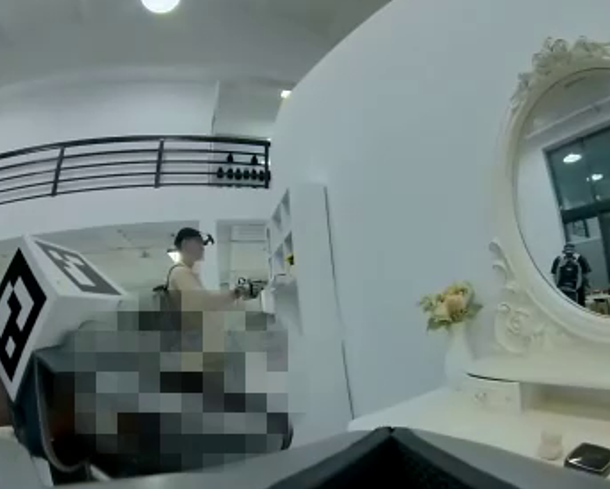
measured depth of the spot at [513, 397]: 0.4 m
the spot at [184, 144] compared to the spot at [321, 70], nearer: the spot at [321, 70]
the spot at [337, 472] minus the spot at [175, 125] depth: -4.2 m
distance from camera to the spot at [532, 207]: 0.5 m
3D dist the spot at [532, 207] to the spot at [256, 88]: 5.0 m
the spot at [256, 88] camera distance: 4.6 m
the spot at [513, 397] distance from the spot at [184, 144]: 4.8 m
